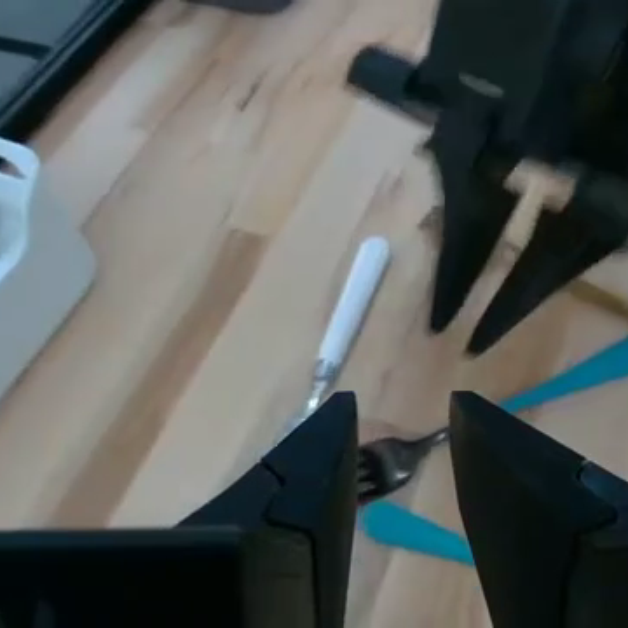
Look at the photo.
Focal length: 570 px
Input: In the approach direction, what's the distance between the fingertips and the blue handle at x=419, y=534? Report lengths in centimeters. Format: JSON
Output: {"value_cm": 10.7}
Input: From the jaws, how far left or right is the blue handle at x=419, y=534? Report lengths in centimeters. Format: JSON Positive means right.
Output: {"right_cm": 1.9}
